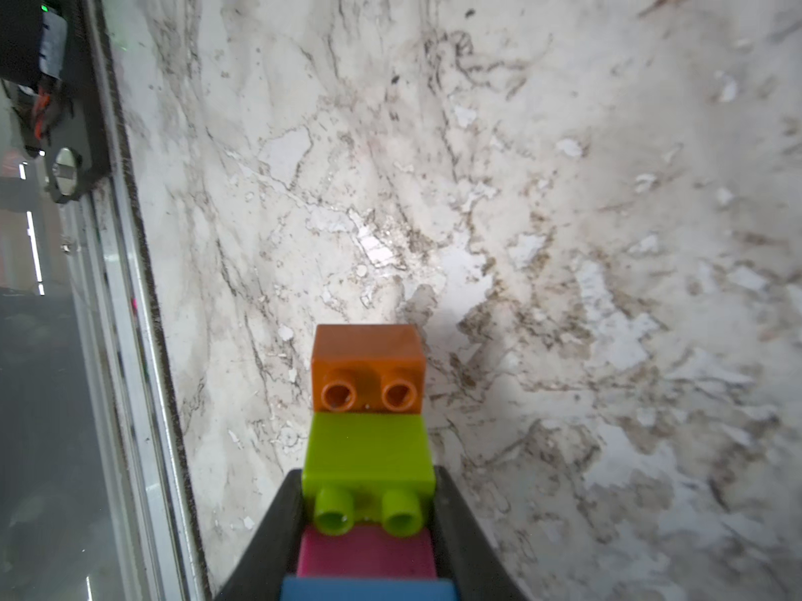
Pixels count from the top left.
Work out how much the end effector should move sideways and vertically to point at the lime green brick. right 0.1 in, up 0.7 in
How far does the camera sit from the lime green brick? 3.1 in
